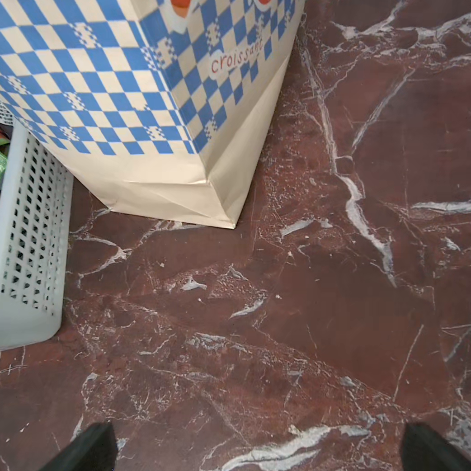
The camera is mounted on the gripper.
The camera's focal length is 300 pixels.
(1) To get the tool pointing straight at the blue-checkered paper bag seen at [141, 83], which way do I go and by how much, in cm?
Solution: 6.8 centimeters left, 9.7 centimeters up
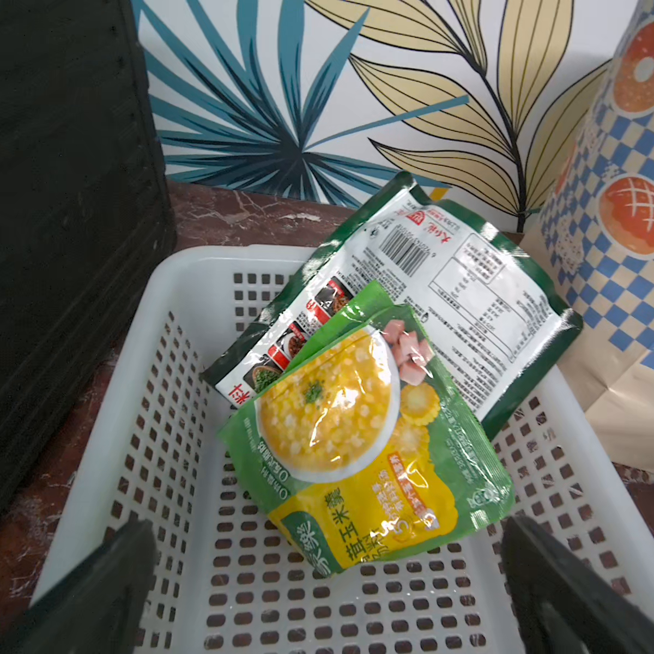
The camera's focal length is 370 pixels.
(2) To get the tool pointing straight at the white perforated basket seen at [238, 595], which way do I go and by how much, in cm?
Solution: 5.4 centimeters left, 15.3 centimeters down
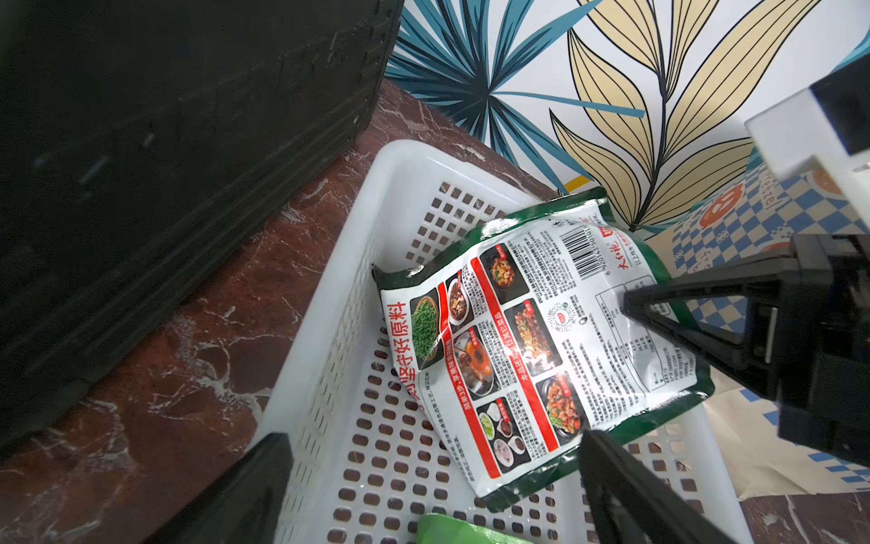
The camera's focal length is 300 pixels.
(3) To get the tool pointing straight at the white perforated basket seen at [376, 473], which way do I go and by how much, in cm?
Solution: 3.8 centimeters left, 11.1 centimeters down
